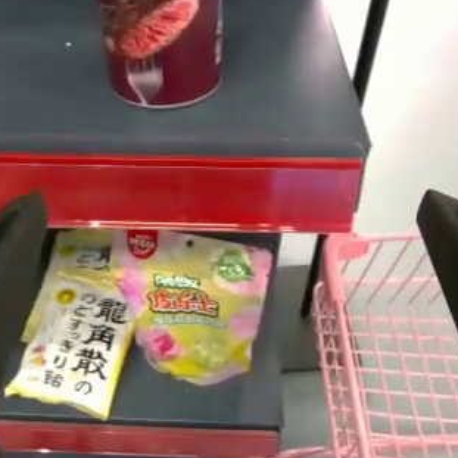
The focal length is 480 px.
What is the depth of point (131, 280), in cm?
52.7
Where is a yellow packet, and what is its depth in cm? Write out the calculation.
Pixel: (192, 277)
Edges: (126, 296), (259, 322)
Apparent size = sqrt((259 - 126)**2 + (322 - 296)**2) = 136 px
Physical size ~ 14.8 cm
Depth = focal length * physical size / apparent size = 480 * 14.8 / 136 = 52.2 cm
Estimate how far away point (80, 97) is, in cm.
27.8
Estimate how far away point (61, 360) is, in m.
0.599
